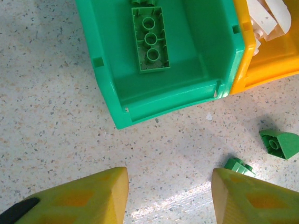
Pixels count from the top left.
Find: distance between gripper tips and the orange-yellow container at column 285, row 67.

19.6 centimetres, roughly.

